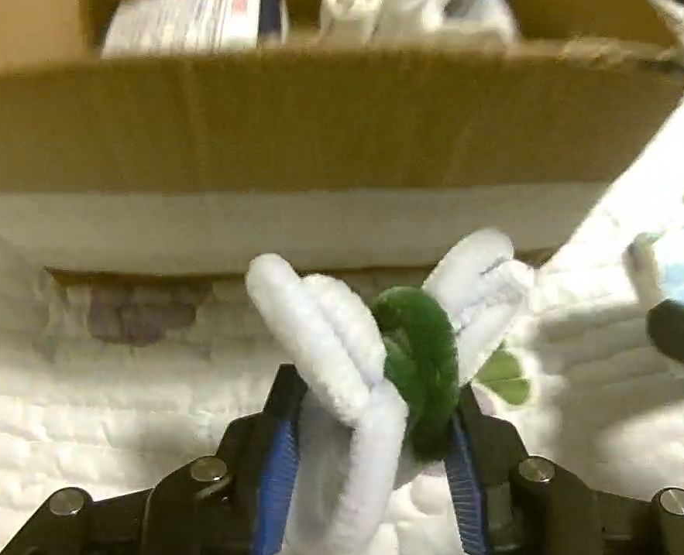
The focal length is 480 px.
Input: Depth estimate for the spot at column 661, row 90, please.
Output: around 9.5 centimetres
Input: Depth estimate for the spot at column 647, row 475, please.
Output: around 10.5 centimetres
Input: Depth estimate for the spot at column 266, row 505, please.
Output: around 7.1 centimetres
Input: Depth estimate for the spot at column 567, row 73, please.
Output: around 8.9 centimetres
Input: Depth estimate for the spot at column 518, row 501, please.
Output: around 6.9 centimetres
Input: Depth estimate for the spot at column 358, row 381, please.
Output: around 8.9 centimetres
